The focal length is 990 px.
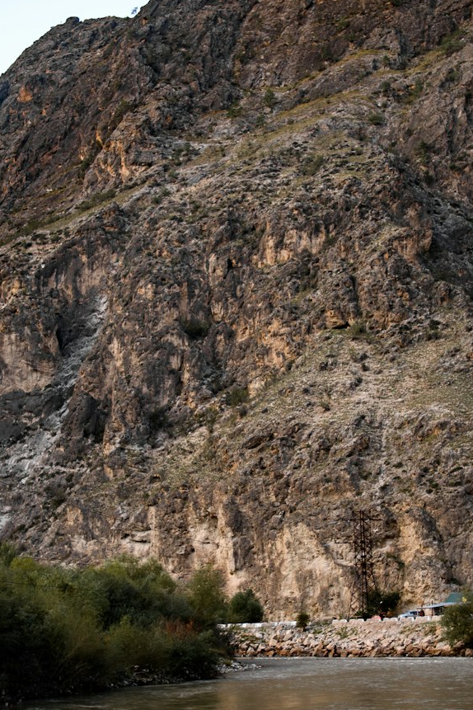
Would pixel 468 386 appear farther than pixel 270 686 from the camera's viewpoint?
Yes

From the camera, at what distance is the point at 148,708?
27.4m

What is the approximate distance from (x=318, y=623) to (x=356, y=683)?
33.1m

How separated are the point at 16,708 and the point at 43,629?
3853 mm

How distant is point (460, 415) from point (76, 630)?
147ft

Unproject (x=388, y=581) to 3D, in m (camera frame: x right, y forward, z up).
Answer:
(10.90, 70.41, -16.27)

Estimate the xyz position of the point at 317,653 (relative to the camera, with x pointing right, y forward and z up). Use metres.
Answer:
(5.17, 62.30, -19.01)

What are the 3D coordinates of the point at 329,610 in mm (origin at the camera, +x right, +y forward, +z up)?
(6818, 72124, -18805)

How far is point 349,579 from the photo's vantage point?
71743 millimetres

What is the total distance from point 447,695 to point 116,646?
43.1 feet

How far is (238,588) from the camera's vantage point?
77039 millimetres

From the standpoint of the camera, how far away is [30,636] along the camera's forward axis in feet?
100

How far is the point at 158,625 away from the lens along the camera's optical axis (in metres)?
44.3

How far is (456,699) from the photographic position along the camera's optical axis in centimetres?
2666

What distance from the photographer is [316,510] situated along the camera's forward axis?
74.5 m

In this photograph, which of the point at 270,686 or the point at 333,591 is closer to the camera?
the point at 270,686

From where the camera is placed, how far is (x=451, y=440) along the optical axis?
71487 millimetres

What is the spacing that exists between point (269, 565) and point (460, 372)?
2086 centimetres

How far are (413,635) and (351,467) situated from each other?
19256 mm

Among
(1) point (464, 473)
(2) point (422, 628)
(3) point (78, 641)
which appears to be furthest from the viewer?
(1) point (464, 473)

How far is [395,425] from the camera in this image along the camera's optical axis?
7451 centimetres

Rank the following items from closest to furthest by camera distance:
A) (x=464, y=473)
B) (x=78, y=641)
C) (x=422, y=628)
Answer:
(x=78, y=641) → (x=422, y=628) → (x=464, y=473)
